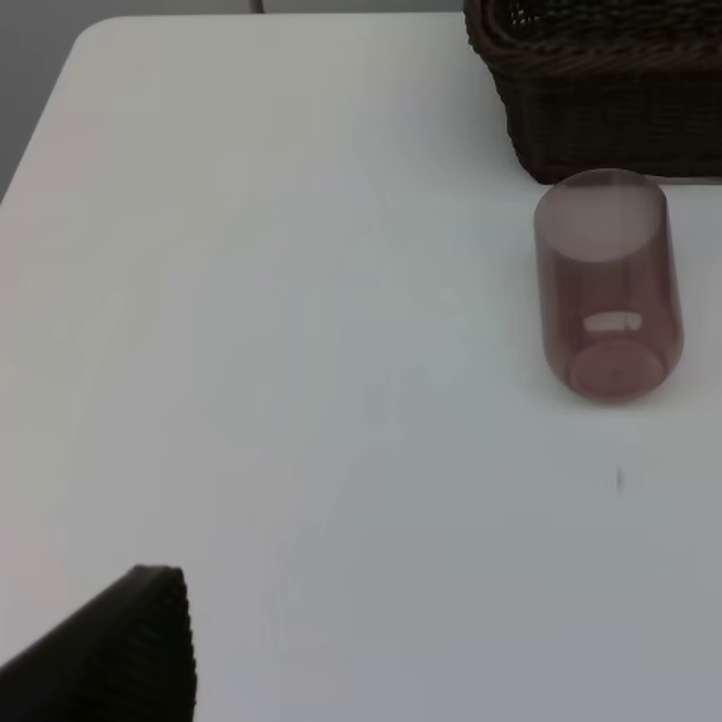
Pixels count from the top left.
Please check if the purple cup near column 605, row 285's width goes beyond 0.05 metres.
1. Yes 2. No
1
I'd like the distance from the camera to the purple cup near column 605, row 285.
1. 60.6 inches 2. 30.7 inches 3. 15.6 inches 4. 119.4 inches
3
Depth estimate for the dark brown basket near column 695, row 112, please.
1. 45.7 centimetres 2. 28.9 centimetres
1
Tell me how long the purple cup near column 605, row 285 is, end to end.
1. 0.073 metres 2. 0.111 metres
2
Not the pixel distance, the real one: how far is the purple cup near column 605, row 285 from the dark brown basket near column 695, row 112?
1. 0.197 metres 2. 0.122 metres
2
